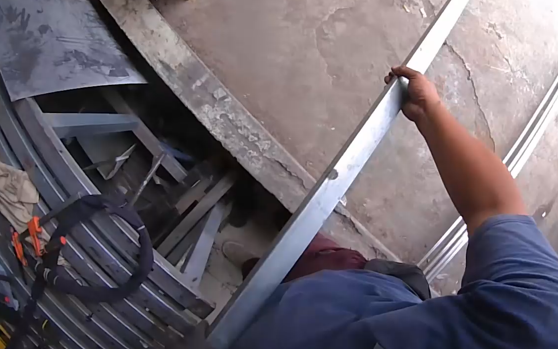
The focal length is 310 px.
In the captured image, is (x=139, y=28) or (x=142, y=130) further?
(x=142, y=130)

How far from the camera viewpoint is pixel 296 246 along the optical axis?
0.526 meters

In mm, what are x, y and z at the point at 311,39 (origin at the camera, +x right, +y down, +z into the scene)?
(114, -526, 1112)

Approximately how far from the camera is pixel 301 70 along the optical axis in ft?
3.770

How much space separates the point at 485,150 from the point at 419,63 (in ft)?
0.926

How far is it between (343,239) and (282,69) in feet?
2.285

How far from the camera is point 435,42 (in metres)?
0.608

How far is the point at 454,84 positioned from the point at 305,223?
1.134 m

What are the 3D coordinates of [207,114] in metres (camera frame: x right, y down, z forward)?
(-0.256, -0.202, 1.039)

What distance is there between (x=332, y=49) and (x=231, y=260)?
3.694ft

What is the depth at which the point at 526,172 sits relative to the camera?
4.366ft

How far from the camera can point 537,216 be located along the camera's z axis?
4.528 ft

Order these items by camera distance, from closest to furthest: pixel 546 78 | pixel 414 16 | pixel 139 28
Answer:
pixel 139 28
pixel 414 16
pixel 546 78

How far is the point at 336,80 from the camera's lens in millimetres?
1152

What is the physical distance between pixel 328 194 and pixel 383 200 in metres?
0.789

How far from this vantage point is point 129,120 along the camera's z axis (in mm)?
1203

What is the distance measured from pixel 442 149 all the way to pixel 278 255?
336mm

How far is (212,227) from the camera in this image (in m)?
1.074

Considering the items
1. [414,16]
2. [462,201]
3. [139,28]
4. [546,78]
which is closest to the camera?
[462,201]

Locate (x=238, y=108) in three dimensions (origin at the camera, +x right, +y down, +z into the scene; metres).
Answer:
(-0.146, -0.229, 1.063)

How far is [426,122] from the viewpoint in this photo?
0.515 m

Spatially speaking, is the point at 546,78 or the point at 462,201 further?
the point at 546,78
